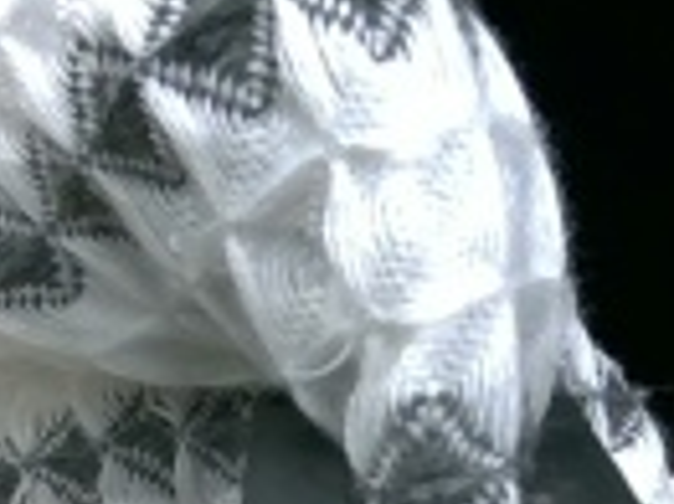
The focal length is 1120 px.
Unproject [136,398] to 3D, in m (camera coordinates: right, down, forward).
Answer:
(-0.023, 0.017, 0.125)

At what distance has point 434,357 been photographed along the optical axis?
82 millimetres

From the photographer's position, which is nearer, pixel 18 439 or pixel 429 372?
pixel 429 372

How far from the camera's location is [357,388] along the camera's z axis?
0.278 ft

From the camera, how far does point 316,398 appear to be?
87 mm

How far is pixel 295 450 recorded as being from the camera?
3.51 inches

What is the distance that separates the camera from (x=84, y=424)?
127 millimetres

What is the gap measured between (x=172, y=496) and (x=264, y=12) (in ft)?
0.20

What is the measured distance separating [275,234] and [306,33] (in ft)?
0.05

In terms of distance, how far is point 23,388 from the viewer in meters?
0.13

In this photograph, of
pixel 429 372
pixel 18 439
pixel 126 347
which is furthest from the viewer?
pixel 18 439

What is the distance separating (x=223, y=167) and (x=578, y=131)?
1.14 metres

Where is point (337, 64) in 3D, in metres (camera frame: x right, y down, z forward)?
(0.000, -0.013, 0.083)

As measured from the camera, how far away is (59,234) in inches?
3.79

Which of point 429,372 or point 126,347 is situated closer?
point 429,372

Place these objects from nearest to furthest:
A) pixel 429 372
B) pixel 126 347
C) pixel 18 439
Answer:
pixel 429 372, pixel 126 347, pixel 18 439

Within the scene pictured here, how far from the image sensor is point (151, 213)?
8.9cm

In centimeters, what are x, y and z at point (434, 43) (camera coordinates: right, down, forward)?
(0.7, -1.5, 8.5)

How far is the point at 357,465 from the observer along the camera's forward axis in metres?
0.08

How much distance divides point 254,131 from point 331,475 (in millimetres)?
27

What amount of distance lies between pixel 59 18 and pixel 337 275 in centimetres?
3.0
